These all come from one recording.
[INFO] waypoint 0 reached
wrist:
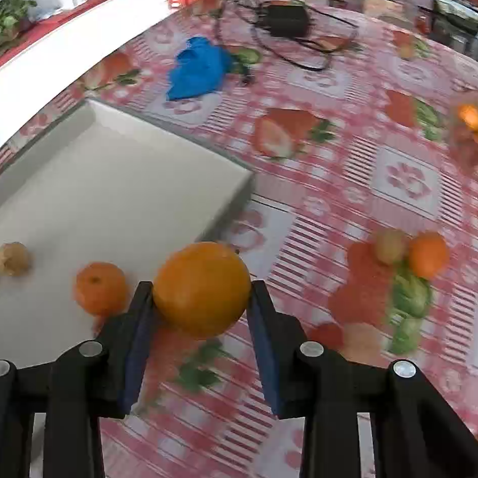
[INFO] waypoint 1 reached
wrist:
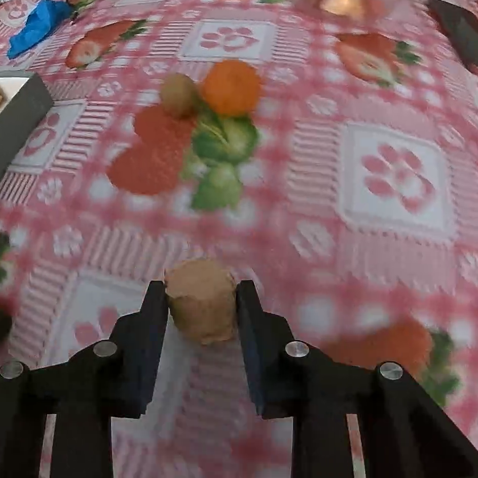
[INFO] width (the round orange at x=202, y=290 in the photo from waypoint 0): 3.4 centimeters.
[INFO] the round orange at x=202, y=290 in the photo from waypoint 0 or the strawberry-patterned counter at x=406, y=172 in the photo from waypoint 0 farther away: The strawberry-patterned counter.
